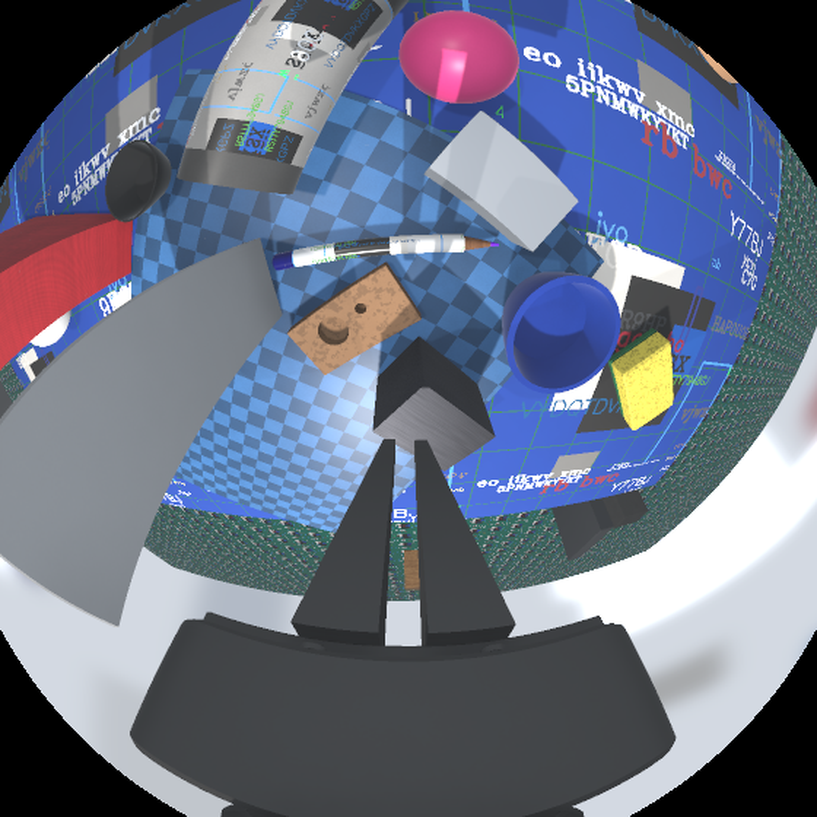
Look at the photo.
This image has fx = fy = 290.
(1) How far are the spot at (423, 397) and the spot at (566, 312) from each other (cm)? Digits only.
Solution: 12.2
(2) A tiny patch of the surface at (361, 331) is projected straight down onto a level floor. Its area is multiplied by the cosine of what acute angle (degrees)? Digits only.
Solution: 0
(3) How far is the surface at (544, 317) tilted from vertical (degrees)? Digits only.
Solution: 90
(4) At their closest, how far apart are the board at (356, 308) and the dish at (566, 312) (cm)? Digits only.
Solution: 5.2
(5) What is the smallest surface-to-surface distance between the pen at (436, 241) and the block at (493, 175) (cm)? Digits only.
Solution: 0.7
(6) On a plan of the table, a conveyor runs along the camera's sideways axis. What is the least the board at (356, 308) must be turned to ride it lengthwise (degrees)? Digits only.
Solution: 31
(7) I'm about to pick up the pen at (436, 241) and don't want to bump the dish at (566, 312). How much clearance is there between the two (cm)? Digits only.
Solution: 2.9
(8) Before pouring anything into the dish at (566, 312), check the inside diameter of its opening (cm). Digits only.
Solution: 7.6
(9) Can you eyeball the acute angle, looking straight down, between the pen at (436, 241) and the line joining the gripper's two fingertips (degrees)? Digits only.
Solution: 4
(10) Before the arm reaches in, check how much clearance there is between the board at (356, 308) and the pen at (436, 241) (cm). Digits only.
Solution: 0.5
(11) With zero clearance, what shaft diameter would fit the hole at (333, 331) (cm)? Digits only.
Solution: 2.1
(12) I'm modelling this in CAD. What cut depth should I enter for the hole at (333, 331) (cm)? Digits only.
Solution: 0.8
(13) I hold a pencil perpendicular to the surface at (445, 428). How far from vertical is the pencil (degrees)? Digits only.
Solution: 0
